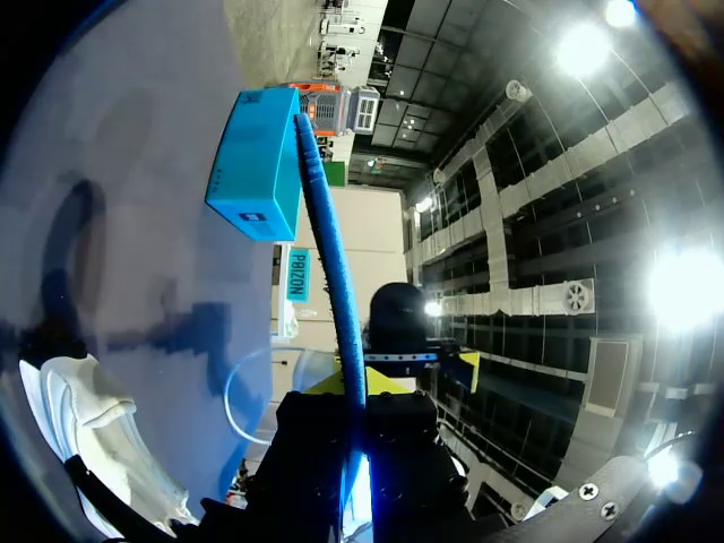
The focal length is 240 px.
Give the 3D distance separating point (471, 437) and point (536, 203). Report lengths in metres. Somewhere around 6.15 meters.
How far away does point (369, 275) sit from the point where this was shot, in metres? 2.56 meters.
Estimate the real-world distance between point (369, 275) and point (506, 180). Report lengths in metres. About 4.71 meters apart.
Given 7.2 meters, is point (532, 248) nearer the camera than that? Yes
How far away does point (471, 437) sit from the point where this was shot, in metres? Roughly 4.98 meters from the viewpoint.
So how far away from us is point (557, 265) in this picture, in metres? That's 3.62 meters.
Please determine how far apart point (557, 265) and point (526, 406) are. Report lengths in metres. About 3.07 meters apart.
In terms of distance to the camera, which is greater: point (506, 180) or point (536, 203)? Point (506, 180) is more distant.
